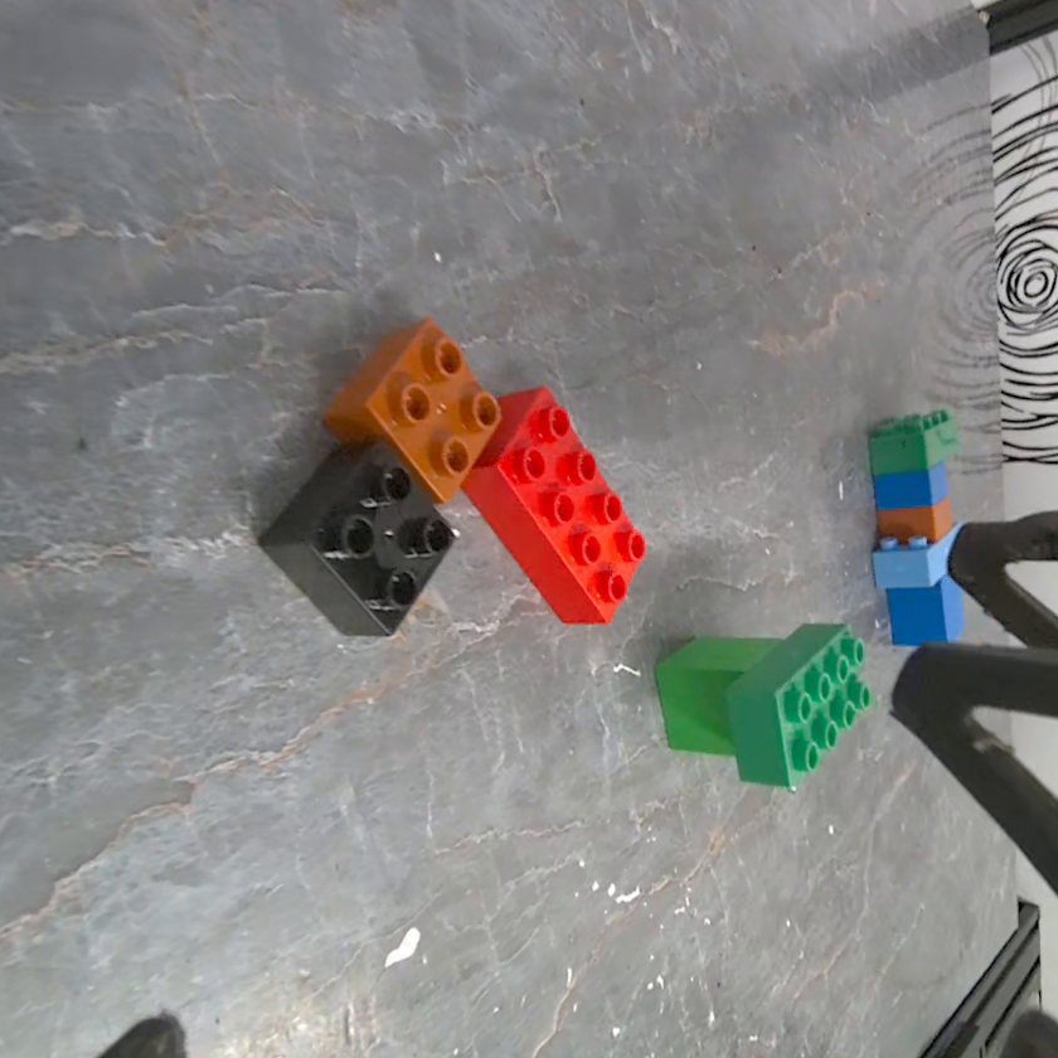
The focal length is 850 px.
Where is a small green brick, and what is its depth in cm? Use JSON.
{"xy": [799, 698], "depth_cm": 27.2}
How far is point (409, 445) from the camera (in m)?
0.20
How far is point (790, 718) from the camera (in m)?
0.27
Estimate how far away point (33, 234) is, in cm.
16.0
